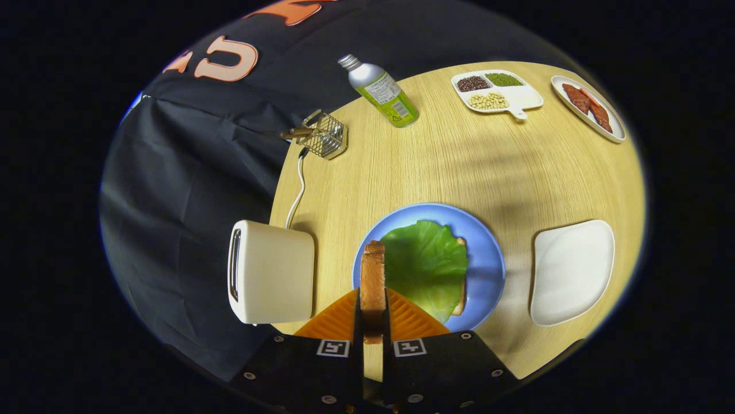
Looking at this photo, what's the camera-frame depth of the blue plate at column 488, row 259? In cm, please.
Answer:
17.7 centimetres
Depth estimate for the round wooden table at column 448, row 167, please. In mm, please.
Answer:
258 millimetres
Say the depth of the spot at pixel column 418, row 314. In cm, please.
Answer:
9.7 centimetres
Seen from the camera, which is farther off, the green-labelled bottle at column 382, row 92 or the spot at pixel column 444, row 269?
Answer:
the green-labelled bottle at column 382, row 92
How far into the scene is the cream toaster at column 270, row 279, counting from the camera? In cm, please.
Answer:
27.2 centimetres
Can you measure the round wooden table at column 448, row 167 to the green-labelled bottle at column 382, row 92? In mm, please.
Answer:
171 millimetres
